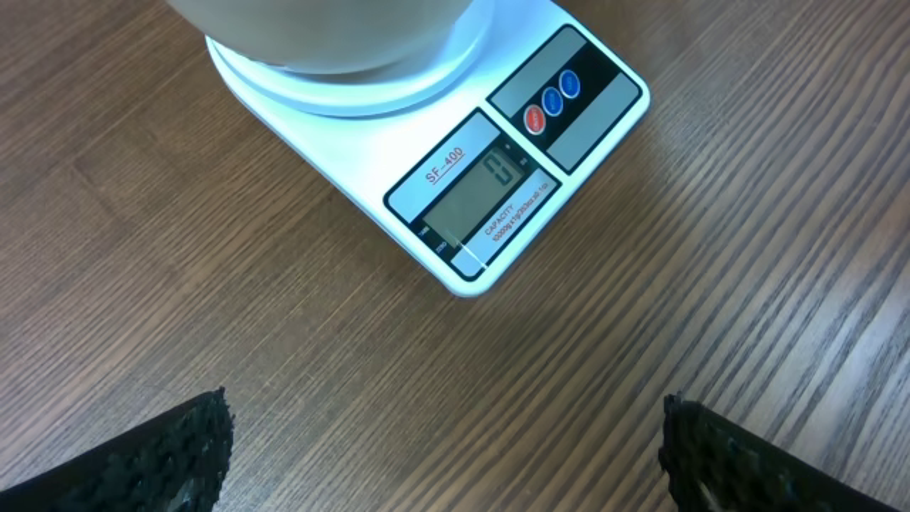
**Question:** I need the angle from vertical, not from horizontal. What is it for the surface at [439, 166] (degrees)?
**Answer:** ~84°.

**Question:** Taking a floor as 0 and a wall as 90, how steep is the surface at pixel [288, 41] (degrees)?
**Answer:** ~77°.

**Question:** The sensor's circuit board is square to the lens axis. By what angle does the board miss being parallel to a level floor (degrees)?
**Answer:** ~17°.

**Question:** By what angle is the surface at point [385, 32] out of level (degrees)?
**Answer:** ~78°.

